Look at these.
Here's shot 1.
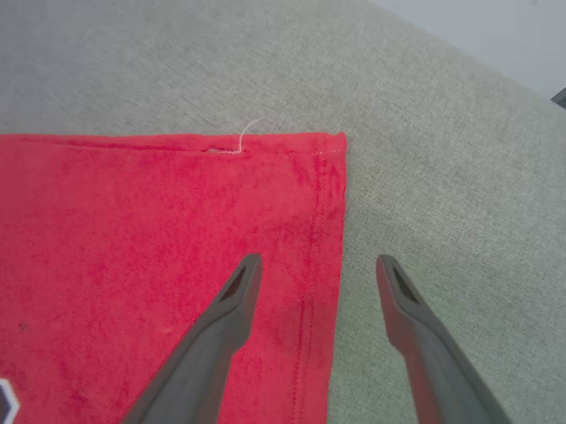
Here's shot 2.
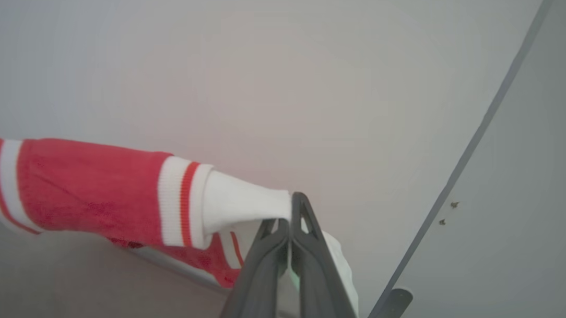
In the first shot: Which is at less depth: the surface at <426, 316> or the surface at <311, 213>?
the surface at <426, 316>
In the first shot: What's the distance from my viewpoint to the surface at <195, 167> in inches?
7.1 in
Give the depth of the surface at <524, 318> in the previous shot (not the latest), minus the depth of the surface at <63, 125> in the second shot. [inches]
-10.5 in
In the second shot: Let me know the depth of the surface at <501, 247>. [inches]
15.0 in
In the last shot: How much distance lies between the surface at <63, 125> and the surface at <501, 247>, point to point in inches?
28.6 in
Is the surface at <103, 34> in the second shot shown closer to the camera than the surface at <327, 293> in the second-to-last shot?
no
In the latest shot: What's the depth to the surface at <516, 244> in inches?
14.7 in
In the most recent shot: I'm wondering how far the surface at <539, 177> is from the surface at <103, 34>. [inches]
23.7 in
